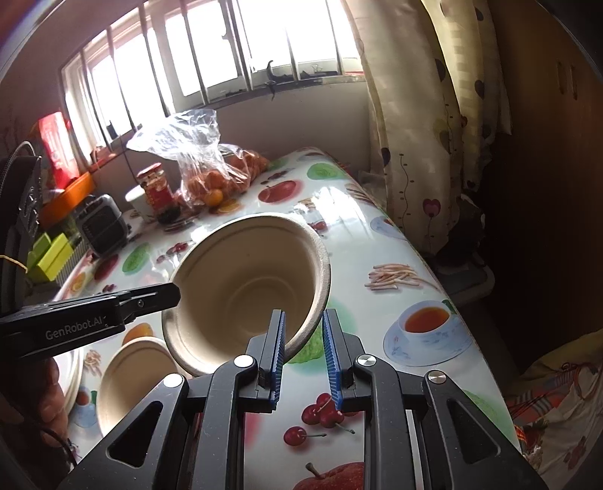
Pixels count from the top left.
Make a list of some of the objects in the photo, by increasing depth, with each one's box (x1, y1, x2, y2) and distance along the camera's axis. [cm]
- white cup: [383, 300, 473, 366]; 17.4 cm
- orange fruit: [122, 323, 153, 346]; 25.6 cm
- glass jar: [137, 162, 180, 224]; 41.0 cm
- white cup: [125, 185, 156, 223]; 44.8 cm
- clear plastic bag: [127, 109, 268, 207]; 45.4 cm
- orange fruit: [205, 170, 226, 189]; 45.4 cm
- orange fruit: [204, 189, 223, 207]; 45.9 cm
- orange fruit: [186, 176, 206, 198]; 46.0 cm

